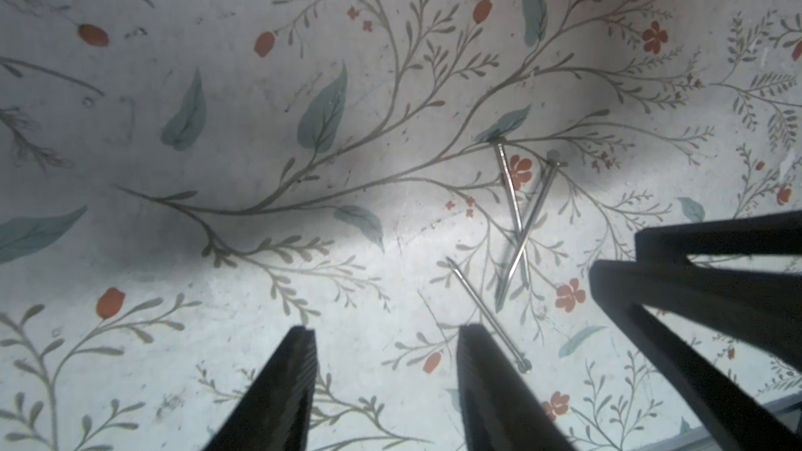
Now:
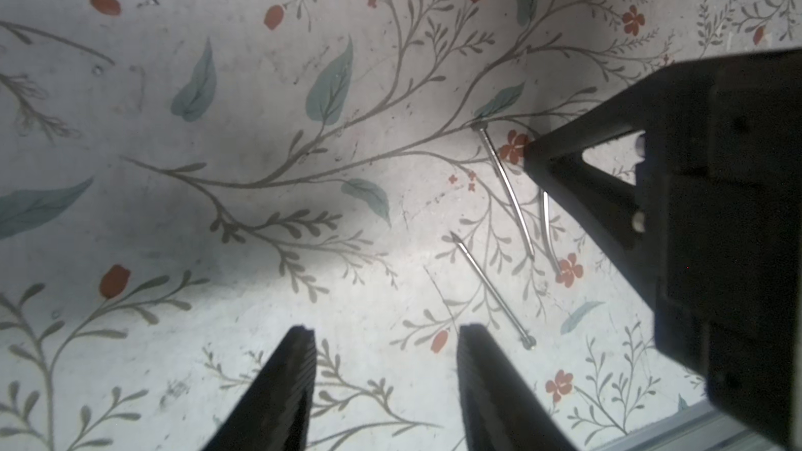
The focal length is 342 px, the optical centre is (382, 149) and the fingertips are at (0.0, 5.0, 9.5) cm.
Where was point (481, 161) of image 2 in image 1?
[481, 187]
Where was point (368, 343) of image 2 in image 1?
[360, 363]
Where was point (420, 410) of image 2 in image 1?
[411, 426]
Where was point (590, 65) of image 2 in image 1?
[604, 86]
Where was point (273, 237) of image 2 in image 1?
[265, 262]
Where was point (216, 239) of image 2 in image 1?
[208, 264]
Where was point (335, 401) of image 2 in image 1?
[326, 416]
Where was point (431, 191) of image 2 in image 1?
[427, 217]
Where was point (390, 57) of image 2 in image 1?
[386, 82]
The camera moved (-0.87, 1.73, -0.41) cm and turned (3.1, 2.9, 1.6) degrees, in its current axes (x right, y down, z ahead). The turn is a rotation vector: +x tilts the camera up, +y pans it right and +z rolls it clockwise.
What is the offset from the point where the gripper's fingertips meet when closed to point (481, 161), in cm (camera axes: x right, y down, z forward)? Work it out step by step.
Match in image 1: (481, 187)
Lens distortion: small
Corrected for the turn = (481, 187) rotated by (-3.1, -2.9, -1.6) degrees = (464, 203)
Parallax in y = 203 - 161 = 42 px
Pixels from centre = 203 - 149 = 54 px
Depth = (focal length · move down - pixels from centre · move ahead) / parallax = (342 · 1.73 - 54 · (-0.41)) / 42 = (591.66 - (-22.14)) / 42 = 613.8 / 42 = 14.6 cm
Right of the camera = (x - centre x) · depth / focal length = (481 - 382) · 14.6 / 342 = 4.2 cm
Down from the camera = (y - centre y) · depth / focal length = (161 - 149) · 14.6 / 342 = 0.5 cm
From the fingertips = (right, down, depth) - fingertips = (4.2, 0.5, 14.6) - (0.0, 5.0, 9.5) = (4.2, -4.5, 5.1) cm
Between the fingers? no
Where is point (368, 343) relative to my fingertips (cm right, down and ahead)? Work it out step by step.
Match in image 1: (360, 363)
Lens distortion: small
Corrected for the turn = (360, 363) rotated by (-3.1, -2.9, -1.6) degrees = (348, 391)
Parallax in y = 391 - 343 = 48 px
Pixels from centre = 391 - 149 = 242 px
Depth = (focal length · move down - pixels from centre · move ahead) / parallax = (342 · 1.73 - 242 · (-0.41)) / 48 = (591.66 - (-99.22)) / 48 = 690.88 / 48 = 14.4 cm
Right of the camera ≈ -0.6 cm
Down from the camera ≈ 7.6 cm
From the fingertips = (right, down, depth) - fingertips = (-0.6, 7.6, 14.4) - (0.0, 5.0, 9.5) = (-0.6, 2.6, 4.9) cm
Between the fingers? no
